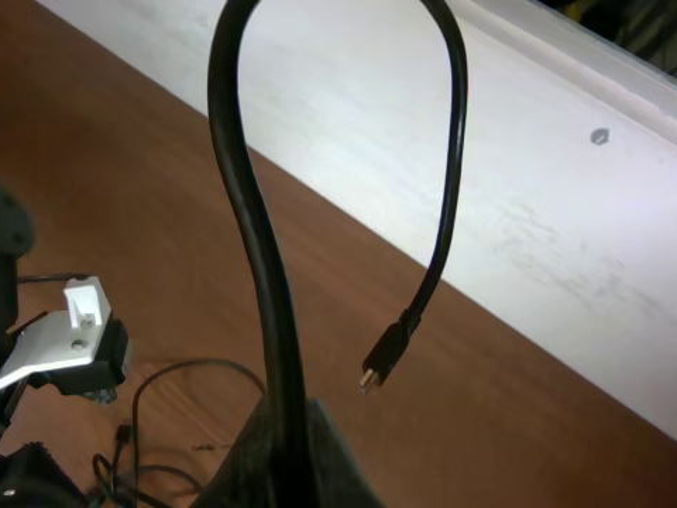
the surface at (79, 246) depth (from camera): 61.3cm
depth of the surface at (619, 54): 50.3cm
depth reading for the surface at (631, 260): 59.8cm
